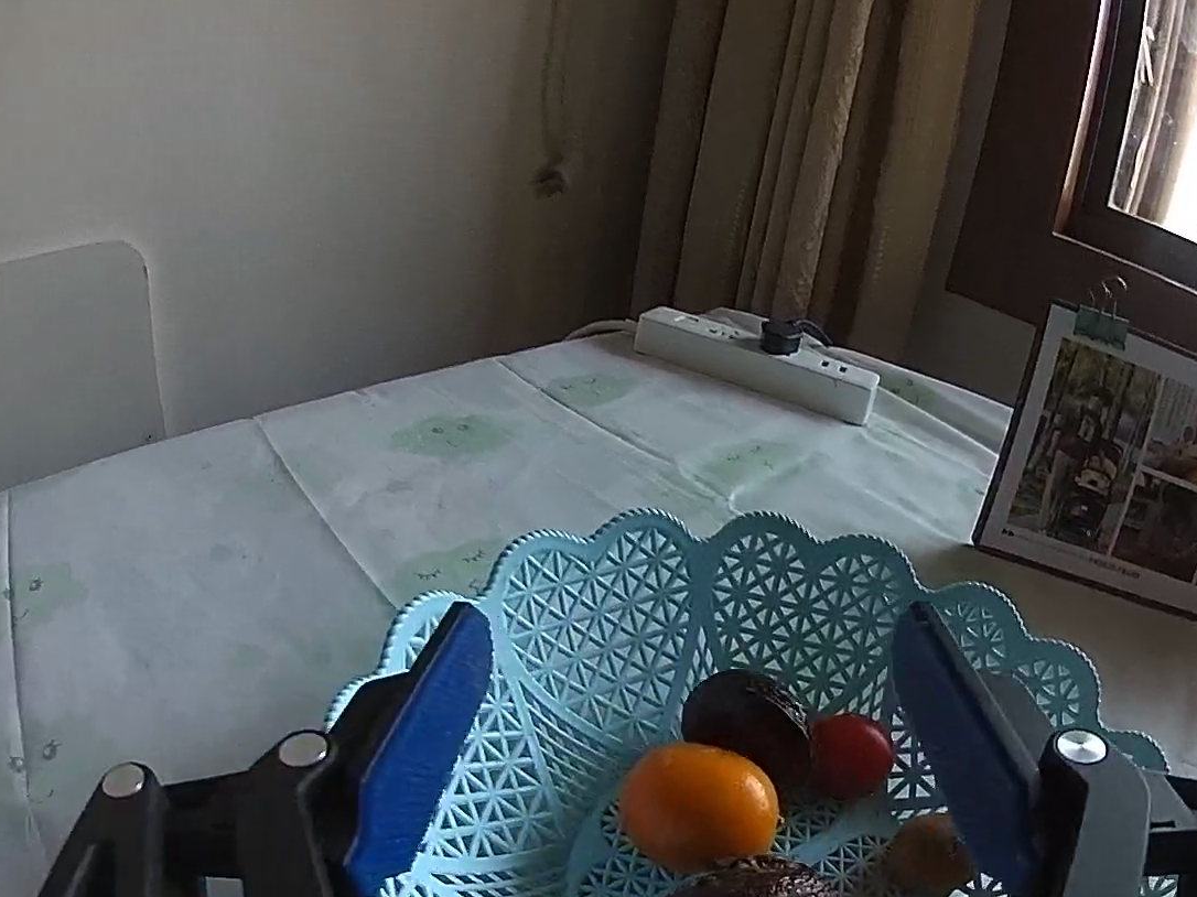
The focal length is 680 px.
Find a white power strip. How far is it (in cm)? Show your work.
Location: (812, 380)
Edge pixels: (639, 319), (875, 398)
Apparent span = √((875 − 639)² + (398 − 319)²) = 249 px
Real span ≈ 18.8 cm
Distance from the camera = focal length × real span ÷ apparent span = 680 × 18.8 ÷ 249 = 51.3 cm
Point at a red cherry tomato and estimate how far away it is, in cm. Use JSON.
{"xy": [855, 754], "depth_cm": 18.4}
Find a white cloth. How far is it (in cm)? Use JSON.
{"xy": [175, 604], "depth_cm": 19.7}
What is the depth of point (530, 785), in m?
0.169
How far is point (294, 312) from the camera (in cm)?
59.0
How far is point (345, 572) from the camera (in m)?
0.241
